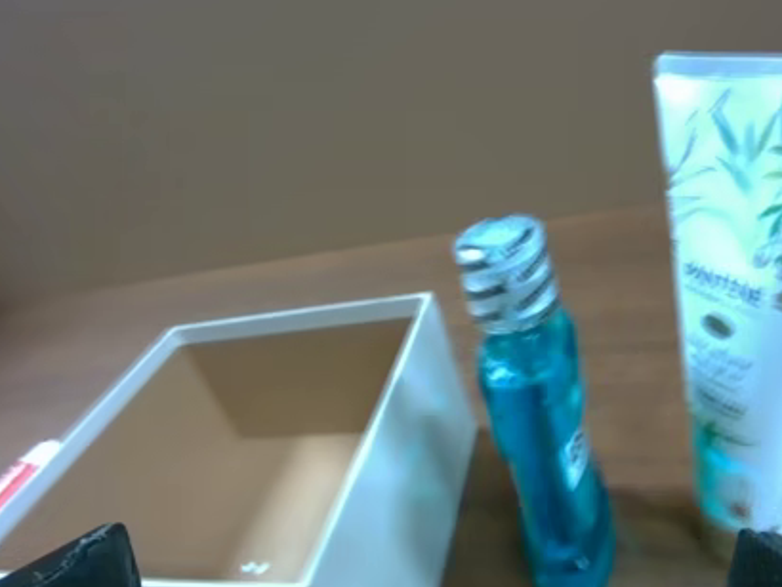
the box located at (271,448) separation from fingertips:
36.9 centimetres
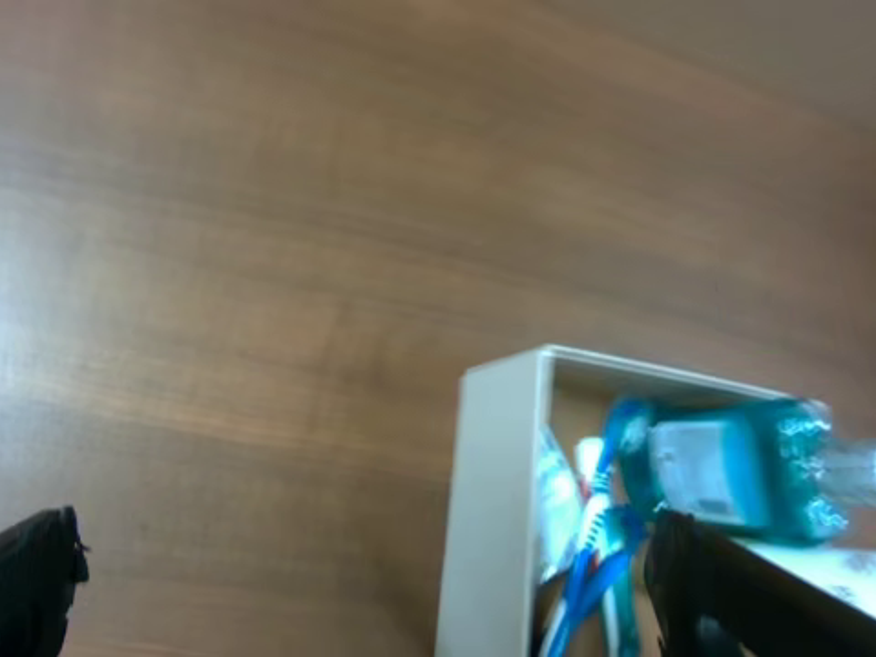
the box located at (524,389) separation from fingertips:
22.8 centimetres
